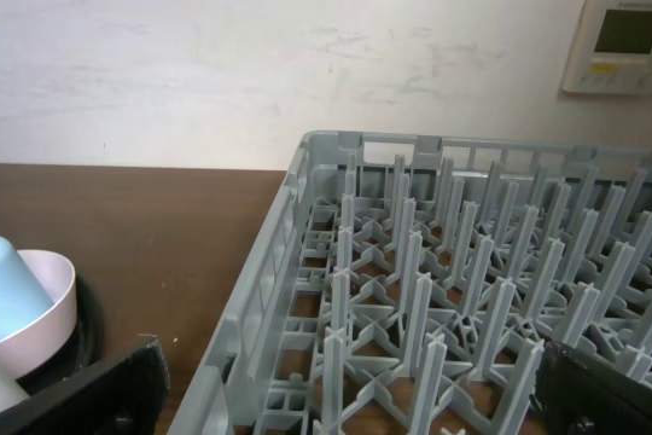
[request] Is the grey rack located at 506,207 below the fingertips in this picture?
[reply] no
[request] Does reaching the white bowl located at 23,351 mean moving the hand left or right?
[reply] left
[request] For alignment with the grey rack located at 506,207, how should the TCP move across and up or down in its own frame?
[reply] right by 169 millimetres, down by 99 millimetres
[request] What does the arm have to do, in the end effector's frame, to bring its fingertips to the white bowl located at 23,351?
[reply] left by 222 millimetres, down by 121 millimetres, forward by 127 millimetres
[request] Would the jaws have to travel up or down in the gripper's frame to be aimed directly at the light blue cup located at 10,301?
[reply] down
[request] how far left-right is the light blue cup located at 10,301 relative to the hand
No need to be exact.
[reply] left by 231 millimetres
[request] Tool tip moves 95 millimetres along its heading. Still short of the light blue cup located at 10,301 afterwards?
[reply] yes
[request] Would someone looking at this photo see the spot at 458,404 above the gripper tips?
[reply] no
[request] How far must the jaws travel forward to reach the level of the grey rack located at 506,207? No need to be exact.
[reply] roughly 327 millimetres
